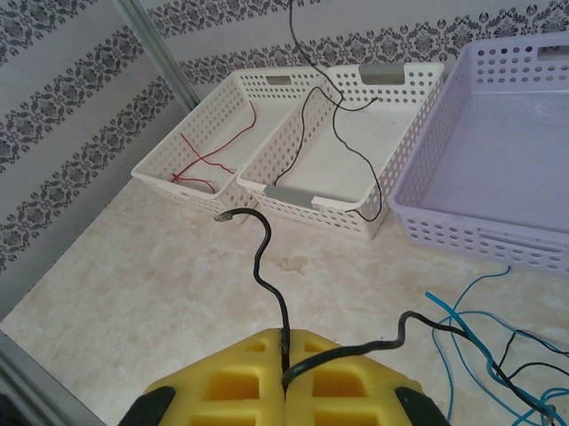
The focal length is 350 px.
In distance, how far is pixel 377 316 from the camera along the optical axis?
1.281 feet

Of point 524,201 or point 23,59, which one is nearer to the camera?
point 524,201

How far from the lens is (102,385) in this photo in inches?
18.36

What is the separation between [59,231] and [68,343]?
12.55 inches

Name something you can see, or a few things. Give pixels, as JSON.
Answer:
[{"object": "blue cable", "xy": [443, 355]}]

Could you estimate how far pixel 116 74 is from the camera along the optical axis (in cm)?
81.7

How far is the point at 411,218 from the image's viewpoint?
0.380 m

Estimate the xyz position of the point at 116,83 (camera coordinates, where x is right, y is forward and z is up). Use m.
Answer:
(-0.397, 0.820, 0.315)

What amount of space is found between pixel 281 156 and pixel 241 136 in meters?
0.203

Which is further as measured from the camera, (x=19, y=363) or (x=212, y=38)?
(x=212, y=38)

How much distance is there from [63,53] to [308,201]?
65.2cm

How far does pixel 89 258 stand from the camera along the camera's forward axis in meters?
0.668

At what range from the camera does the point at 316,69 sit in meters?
0.639

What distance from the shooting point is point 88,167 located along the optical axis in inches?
31.29

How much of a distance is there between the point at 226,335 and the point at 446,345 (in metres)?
0.258

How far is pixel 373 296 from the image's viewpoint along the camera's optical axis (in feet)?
1.335

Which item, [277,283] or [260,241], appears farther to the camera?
[260,241]

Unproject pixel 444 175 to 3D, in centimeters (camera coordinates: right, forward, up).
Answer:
(22.0, 47.7, 5.7)
